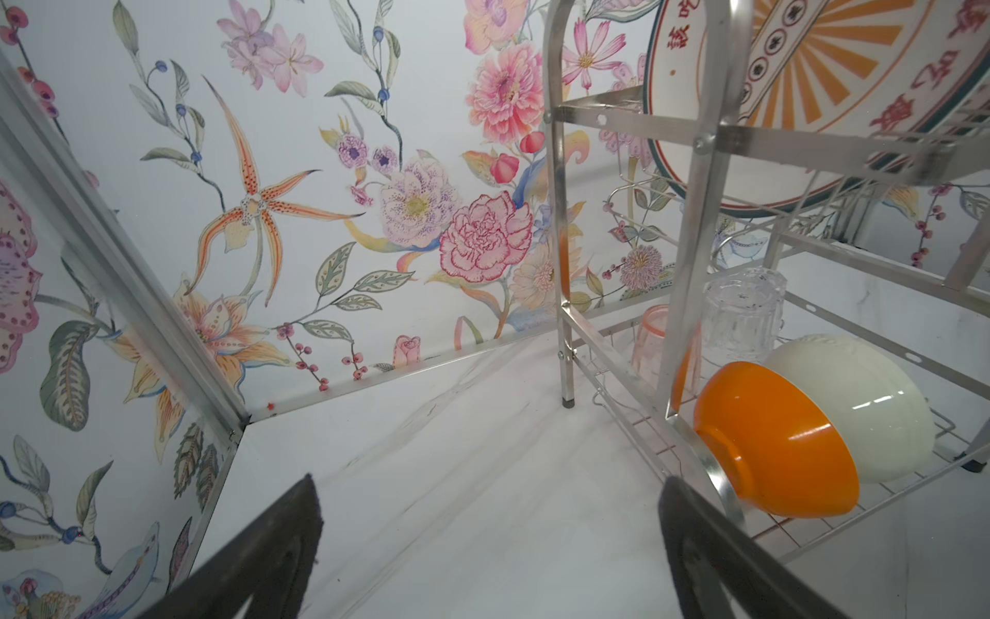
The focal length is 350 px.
If you were aiming the camera, would you swing it left or right to put the dish rack at pixel (x=888, y=160) dead centre?
=> Right
If the orange bowl at pixel (x=775, y=443) were shoved to the right across the picture, would it head toward the edge or the middle?
=> The edge
